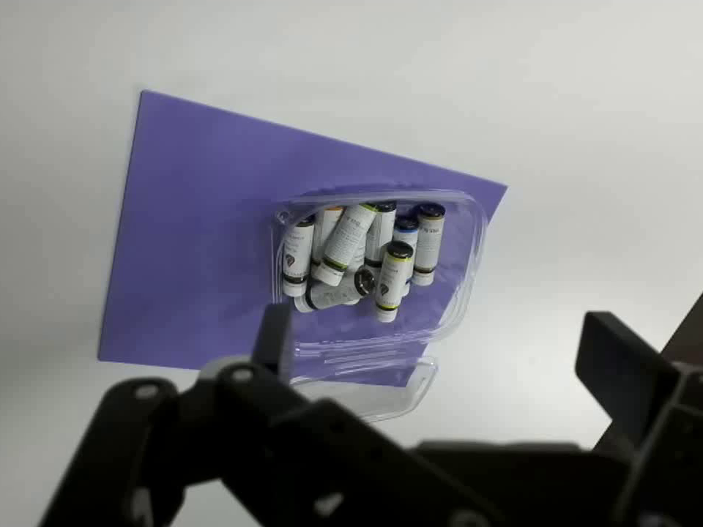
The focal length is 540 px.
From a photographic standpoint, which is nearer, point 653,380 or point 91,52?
point 653,380

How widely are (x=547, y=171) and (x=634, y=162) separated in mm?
94

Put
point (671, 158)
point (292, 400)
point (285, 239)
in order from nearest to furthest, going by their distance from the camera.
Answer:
1. point (292, 400)
2. point (285, 239)
3. point (671, 158)

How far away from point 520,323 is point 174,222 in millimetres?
395

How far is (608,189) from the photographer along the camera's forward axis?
540 millimetres

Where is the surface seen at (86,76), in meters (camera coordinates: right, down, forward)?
(-0.183, -0.129, 0.367)

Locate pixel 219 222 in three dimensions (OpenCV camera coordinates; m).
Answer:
(-0.112, -0.035, 0.451)

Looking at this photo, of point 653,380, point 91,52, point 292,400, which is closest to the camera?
point 292,400

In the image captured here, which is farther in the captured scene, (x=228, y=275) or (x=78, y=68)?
(x=228, y=275)

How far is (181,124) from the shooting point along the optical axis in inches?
15.74

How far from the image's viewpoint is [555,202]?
0.532 m

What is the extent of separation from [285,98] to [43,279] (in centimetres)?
25.1

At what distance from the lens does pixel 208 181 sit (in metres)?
0.429

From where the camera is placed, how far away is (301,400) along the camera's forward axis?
10.5 cm

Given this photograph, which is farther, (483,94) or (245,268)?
(245,268)

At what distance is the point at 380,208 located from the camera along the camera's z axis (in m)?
0.454

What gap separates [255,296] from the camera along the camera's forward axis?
1.648ft

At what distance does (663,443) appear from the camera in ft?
0.296

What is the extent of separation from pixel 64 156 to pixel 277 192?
16.2 centimetres

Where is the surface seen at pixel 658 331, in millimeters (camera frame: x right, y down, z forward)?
(389, 87, 691)

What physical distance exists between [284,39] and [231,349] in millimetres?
295

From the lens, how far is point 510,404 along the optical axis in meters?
0.697

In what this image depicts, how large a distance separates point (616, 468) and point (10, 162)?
0.427 m
